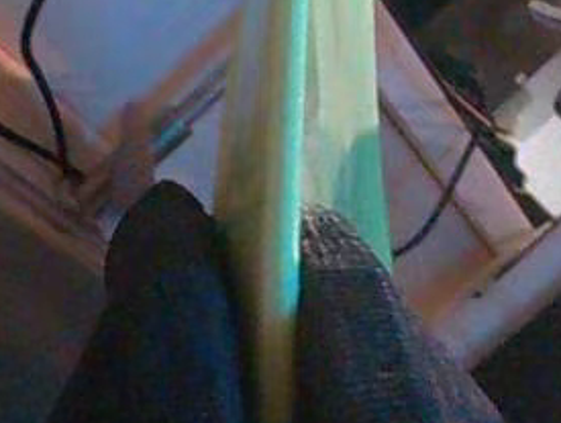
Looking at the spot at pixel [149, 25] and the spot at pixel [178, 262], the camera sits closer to the spot at pixel [178, 262].
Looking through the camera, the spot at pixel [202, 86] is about 51.9 cm away.
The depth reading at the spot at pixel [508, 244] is 77.7 cm.
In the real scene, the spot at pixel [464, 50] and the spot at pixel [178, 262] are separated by 64.7 cm, point to point.
